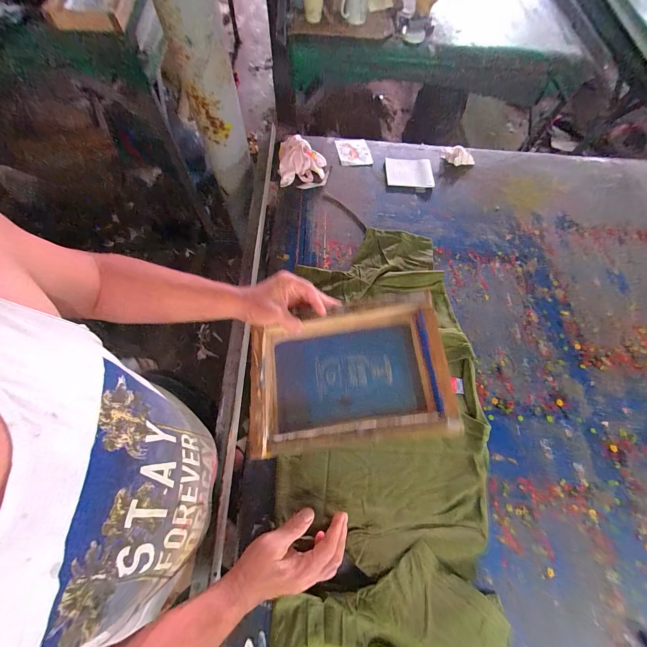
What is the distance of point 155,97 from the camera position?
3.519ft

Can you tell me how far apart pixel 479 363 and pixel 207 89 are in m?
0.83

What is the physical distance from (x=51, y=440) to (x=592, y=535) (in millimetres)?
732

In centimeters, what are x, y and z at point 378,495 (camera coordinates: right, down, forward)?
(9.0, 28.2, 46.0)

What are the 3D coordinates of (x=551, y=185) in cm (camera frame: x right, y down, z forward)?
(60.6, -36.8, 74.8)

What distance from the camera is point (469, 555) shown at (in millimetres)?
428

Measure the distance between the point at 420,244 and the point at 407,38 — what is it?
35.47 inches

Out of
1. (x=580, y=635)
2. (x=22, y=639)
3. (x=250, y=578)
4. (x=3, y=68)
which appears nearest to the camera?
(x=22, y=639)

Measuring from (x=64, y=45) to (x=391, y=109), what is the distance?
1979mm

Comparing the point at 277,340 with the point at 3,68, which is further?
the point at 3,68

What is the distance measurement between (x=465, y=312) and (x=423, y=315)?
208 millimetres

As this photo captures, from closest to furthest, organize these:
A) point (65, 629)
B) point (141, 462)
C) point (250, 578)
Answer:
1. point (65, 629)
2. point (141, 462)
3. point (250, 578)

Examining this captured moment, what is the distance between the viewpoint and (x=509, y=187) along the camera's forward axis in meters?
0.74

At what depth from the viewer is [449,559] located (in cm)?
42.5

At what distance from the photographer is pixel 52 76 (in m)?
1.01

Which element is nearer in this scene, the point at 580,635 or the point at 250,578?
the point at 250,578

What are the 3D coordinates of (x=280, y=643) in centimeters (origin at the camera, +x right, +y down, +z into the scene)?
(-5.9, 43.5, 38.2)

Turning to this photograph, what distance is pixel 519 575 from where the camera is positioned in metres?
0.43

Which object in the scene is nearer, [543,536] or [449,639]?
[449,639]

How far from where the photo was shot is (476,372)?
55.7cm

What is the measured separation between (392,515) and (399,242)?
21.11 inches

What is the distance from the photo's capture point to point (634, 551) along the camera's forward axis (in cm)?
44.9

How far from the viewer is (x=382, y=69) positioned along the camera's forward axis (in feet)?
3.61
